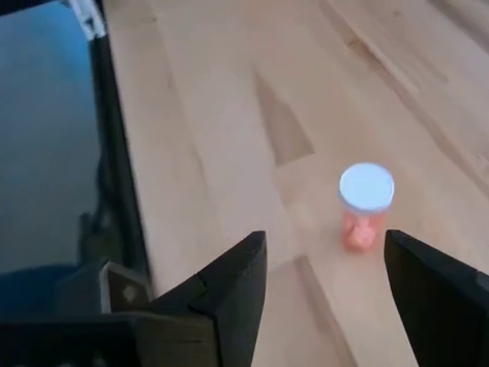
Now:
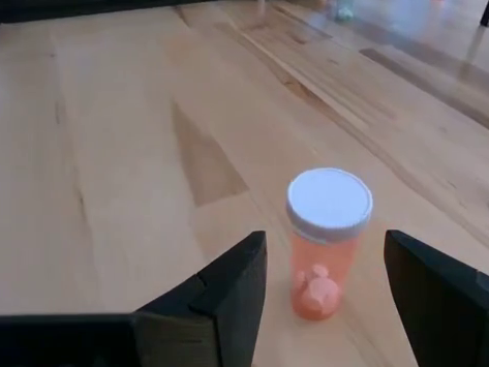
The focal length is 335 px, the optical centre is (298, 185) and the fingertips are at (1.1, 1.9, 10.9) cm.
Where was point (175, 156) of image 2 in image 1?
[259, 122]
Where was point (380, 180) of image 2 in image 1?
[421, 147]
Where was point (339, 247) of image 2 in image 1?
[371, 216]
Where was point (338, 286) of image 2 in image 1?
[374, 232]
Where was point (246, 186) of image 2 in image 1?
[314, 149]
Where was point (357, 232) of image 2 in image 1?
[381, 211]
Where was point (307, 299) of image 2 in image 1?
[352, 239]
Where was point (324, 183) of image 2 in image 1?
[364, 175]
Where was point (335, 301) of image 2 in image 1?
[371, 242]
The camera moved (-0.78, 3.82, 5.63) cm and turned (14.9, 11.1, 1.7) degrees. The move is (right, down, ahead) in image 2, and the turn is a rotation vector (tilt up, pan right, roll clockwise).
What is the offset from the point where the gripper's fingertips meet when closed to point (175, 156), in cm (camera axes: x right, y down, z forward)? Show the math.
In image 1: (259, 122)
Lens distortion: small
Without the rotation = (259, 122) rotated by (-14.9, -11.1, -1.7) degrees = (191, 212)
Parallax in y = 212 − 156 = 56 px
Pixels from centre = 212 − 185 = 27 px
Depth = (focal length × move down − pixels from centre × move ahead) / parallax = (335 × 3.82 − 27 × 5.63) / 56 = (1279.7 − 152.01) / 56 = 1127.69 / 56 = 20.1 cm
Right of the camera = (x − centre x) × depth / focal length = (175 − 298) × 20.1 / 335 = -7.4 cm
Down from the camera = (y − centre y) × depth / focal length = (156 − 185) × 20.1 / 335 = -1.7 cm
Offset = (right, down, depth) − fingertips = (-7.4, -1.7, 20.1) − (1.1, 1.9, 10.9) = (-8.5, -3.6, 9.2) cm
Between the fingers? no
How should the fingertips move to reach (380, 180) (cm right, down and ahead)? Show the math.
In image 1: (421, 147)
Lens distortion: small
Without the rotation = (421, 147) rotated by (-14.9, -11.1, -1.7) degrees = (352, 232)
Parallax in y = 232 − 180 = 52 px
Pixels from centre = 232 − 185 = 47 px
Depth = (focal length × move down − pixels from centre × move ahead) / parallax = (335 × 3.82 − 47 × 5.63) / 52 = (1279.7 − 264.61) / 52 = 1015.09 / 52 = 19.5 cm
Right of the camera = (x − centre x) × depth / focal length = (380 − 298) × 19.5 / 335 = 4.8 cm
Down from the camera = (y − centre y) × depth / focal length = (180 − 185) × 19.5 / 335 = -0.3 cm
Offset = (right, down, depth) − fingertips = (4.8, -0.3, 19.5) − (1.1, 1.9, 10.9) = (3.7, -2.2, 8.6) cm
Between the fingers? no
